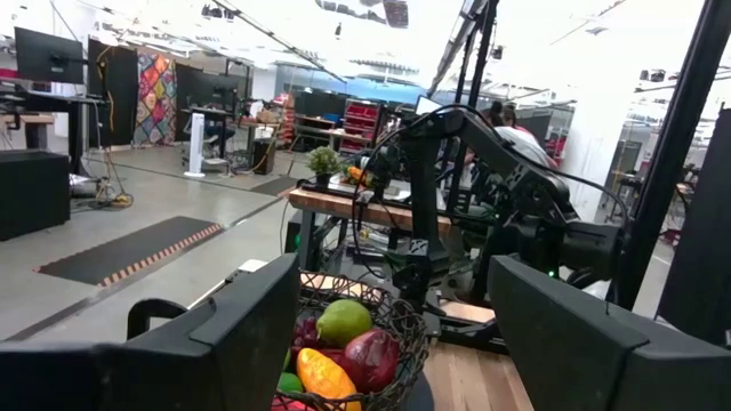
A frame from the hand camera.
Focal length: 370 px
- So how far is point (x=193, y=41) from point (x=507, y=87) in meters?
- approx. 4.64 m
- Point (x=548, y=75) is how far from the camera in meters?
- approx. 5.00 m
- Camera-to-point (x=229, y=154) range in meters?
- approx. 5.71 m
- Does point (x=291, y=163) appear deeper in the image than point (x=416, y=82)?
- yes
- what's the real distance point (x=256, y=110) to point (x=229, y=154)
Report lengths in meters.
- approx. 0.82 m
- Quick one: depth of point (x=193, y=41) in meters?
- approx. 5.46 m
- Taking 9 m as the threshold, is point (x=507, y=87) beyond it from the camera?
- no
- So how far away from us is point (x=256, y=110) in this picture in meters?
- approx. 5.78 m
